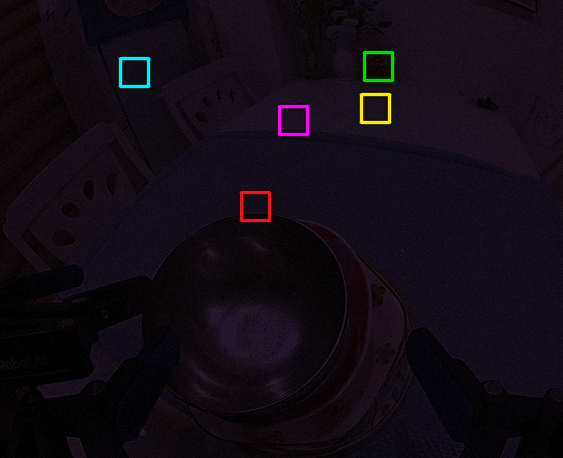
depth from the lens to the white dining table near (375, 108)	63.9 cm
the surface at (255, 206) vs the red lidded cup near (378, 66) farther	the red lidded cup near (378, 66)
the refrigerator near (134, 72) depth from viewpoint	87.5 cm
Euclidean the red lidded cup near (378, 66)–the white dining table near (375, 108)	29.8 cm
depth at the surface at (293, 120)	63.8 cm
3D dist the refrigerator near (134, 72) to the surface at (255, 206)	98.3 cm
